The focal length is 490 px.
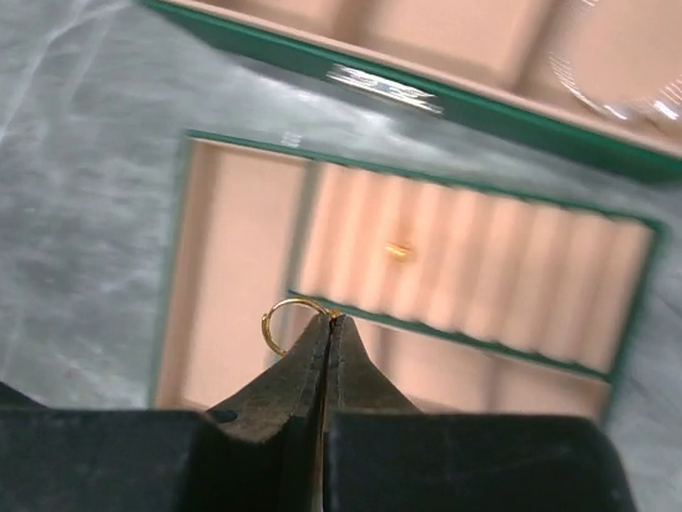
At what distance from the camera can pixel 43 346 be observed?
30.8 cm

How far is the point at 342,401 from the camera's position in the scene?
82 millimetres

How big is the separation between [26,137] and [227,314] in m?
0.17

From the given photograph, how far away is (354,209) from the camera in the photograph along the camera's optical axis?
0.733 feet

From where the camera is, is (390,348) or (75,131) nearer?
(390,348)

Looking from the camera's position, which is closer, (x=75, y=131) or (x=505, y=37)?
(x=505, y=37)

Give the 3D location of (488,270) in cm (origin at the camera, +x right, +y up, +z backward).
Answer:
(6.4, -0.6, -21.0)

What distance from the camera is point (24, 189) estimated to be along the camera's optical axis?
11.81 inches

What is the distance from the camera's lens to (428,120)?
23.0cm

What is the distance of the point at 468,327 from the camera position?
8.41 inches

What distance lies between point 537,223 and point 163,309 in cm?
18.7

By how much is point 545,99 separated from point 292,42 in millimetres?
109

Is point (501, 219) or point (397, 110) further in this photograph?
point (397, 110)

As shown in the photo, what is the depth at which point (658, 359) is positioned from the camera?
21.1 centimetres

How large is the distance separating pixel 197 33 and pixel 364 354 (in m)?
0.18

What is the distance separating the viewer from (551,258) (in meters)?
0.20

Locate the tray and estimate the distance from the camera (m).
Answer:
(235, 258), 0.259 m

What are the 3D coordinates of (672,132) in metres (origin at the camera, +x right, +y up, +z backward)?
(0.134, 0.050, -0.194)
